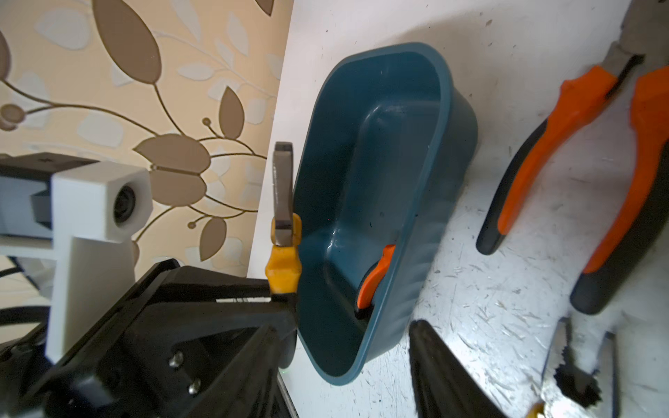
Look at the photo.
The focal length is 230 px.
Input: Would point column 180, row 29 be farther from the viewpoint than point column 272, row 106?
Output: no
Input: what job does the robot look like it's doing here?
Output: it seems to be putting hand tools into a container.
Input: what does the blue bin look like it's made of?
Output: it looks like it's made of smooth plastic.
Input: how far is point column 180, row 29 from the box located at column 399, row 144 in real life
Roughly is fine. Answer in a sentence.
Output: A string stretched from the box located at column 399, row 144 to point column 180, row 29 would measure 552 mm.
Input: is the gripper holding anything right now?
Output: it doesn't seem to be holding anything between its black fingers at the bottom edge.
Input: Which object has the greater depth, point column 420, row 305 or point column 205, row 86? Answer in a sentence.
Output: As for point column 420, row 305 and point column 205, row 86, the farther away is point column 205, row 86.
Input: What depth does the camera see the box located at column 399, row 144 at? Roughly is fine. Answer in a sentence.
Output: In camera coordinates, the box located at column 399, row 144 has a depth of 226 mm.
